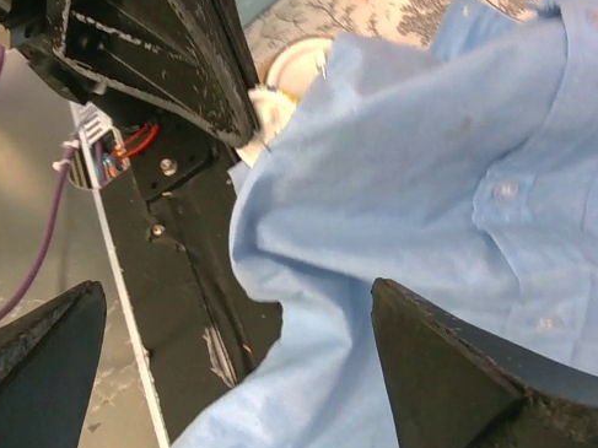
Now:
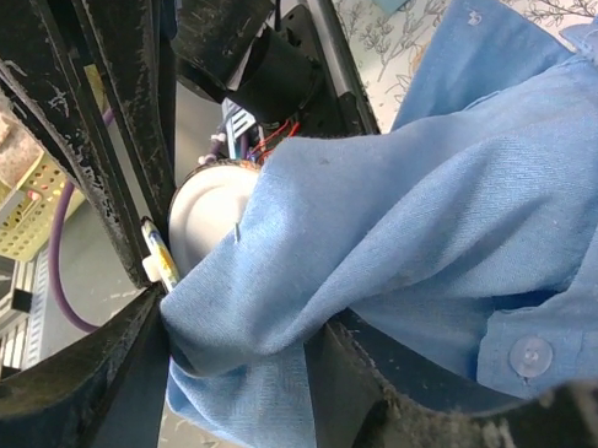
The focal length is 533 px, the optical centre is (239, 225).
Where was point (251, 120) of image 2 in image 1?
[106, 127]
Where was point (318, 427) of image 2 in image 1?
on the gripper
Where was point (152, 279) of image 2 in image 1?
moved
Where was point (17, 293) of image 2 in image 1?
out of view
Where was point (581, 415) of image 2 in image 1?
on the gripper
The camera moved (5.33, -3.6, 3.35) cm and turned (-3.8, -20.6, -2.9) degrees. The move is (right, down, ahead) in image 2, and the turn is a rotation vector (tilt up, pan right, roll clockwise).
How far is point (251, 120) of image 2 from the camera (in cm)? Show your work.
Match in image 1: (106, 127)
Lens distortion: small
With the camera's turn undone = (106, 127) rotated by (3.8, 20.6, 2.9) degrees = (306, 90)
Shift in x = 306 - 251 = 55 px
Pixels from centre = 306 - 239 = 67 px
Depth = (focal length * move right - pixels from centre * move ahead) / shift = (533 * 5.33 - 67 * 3.35) / 55 = (2840.89 - 224.45) / 55 = 2616.44 / 55 = 47.6 cm
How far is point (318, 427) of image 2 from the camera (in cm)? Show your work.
Match in image 1: it moves with the camera, so can't triangulate
Depth: about 11.3 cm
